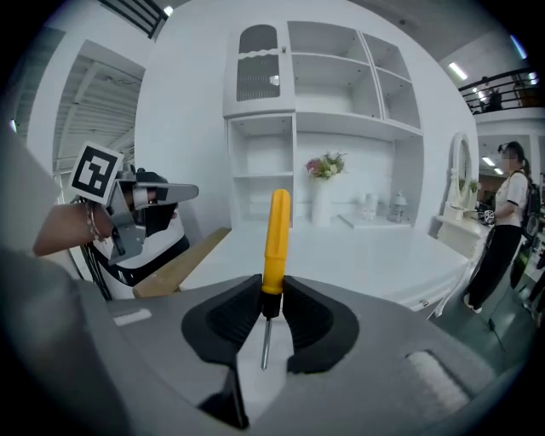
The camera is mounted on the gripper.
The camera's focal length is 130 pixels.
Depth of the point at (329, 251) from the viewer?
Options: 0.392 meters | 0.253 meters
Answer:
0.392 meters
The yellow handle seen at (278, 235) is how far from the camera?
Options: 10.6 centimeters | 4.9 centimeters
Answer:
10.6 centimeters
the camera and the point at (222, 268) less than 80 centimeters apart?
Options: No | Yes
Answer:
Yes
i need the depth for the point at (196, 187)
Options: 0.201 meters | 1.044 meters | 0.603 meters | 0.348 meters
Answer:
0.201 meters
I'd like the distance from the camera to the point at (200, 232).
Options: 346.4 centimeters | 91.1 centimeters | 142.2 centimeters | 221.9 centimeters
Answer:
91.1 centimeters
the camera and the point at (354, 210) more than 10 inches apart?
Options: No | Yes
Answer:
Yes
